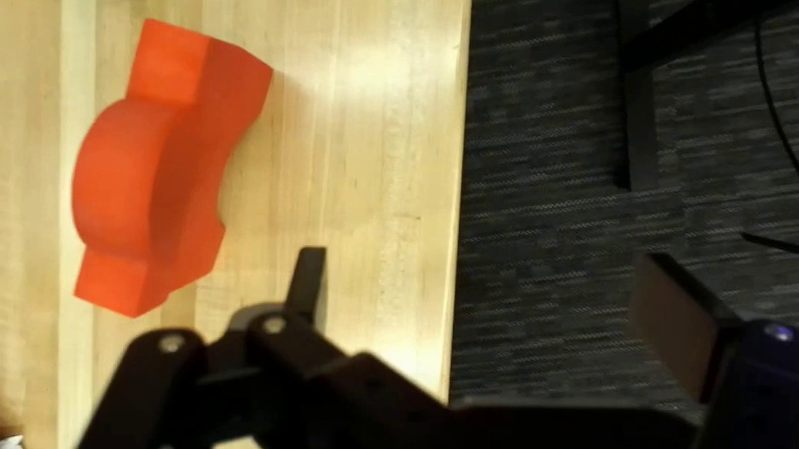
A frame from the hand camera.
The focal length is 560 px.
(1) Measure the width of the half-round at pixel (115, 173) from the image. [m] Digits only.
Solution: 0.085
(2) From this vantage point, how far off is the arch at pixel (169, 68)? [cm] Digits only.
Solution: 27.5
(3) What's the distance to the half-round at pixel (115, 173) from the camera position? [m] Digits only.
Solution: 0.278
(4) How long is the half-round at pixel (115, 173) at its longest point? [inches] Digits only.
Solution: 5.8
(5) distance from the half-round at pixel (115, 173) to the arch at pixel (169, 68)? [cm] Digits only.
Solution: 5.9
